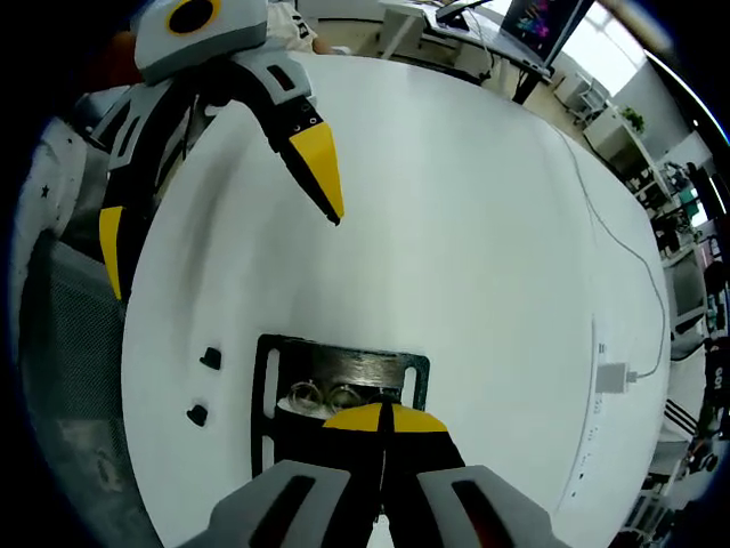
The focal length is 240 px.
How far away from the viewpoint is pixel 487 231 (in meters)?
0.23

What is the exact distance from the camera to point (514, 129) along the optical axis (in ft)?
0.97

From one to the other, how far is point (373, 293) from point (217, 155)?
247 mm

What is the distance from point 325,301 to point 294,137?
0.417 ft

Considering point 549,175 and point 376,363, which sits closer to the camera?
point 376,363

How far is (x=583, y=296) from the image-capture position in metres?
0.23

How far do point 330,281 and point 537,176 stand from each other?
0.33m

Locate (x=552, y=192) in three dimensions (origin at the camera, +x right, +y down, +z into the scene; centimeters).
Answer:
(26.6, -14.6, 27.0)

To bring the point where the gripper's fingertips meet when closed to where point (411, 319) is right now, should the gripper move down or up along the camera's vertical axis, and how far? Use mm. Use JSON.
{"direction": "up", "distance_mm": 37}

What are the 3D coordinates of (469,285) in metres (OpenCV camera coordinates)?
(0.086, -0.003, 0.210)

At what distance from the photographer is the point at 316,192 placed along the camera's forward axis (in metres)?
0.10

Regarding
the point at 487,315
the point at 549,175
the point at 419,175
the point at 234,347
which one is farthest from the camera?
the point at 549,175

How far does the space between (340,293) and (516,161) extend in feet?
1.01

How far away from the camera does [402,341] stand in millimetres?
190

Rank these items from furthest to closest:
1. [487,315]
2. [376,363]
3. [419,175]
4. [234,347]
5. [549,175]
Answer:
[549,175], [419,175], [487,315], [234,347], [376,363]

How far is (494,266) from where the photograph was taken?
0.22 metres

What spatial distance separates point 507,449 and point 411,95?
46.9cm

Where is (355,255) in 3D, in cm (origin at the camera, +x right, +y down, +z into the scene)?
(-1.7, -2.9, 20.2)

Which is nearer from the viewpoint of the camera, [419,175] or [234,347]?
[234,347]

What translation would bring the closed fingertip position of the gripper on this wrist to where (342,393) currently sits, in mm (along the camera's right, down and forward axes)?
(-23, -1, 7)

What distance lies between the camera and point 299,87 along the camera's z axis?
8.5 cm

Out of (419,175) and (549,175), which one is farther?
(549,175)

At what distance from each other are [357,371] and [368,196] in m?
0.16

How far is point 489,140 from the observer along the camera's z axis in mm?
272

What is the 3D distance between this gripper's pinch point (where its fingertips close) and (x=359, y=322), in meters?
0.07

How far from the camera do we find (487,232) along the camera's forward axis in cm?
22.8

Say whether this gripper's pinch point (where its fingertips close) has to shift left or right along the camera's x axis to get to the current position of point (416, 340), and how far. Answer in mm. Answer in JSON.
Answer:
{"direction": "right", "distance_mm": 30}
